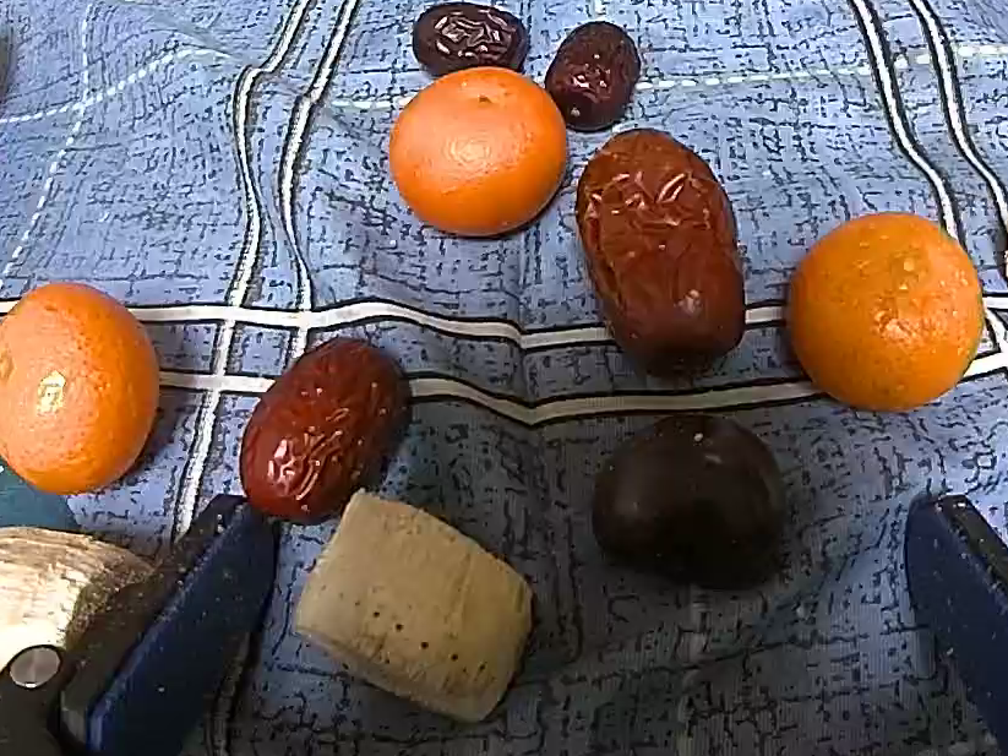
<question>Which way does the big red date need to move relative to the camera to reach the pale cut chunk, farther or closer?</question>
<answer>Closer</answer>
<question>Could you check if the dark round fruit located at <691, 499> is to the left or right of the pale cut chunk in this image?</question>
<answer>Right</answer>
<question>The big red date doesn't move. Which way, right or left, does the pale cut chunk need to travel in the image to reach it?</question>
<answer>Right</answer>
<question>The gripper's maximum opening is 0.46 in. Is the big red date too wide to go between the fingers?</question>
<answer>Yes</answer>
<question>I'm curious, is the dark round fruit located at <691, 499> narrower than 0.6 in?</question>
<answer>No</answer>
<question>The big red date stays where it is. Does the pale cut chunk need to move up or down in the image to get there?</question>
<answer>Up</answer>
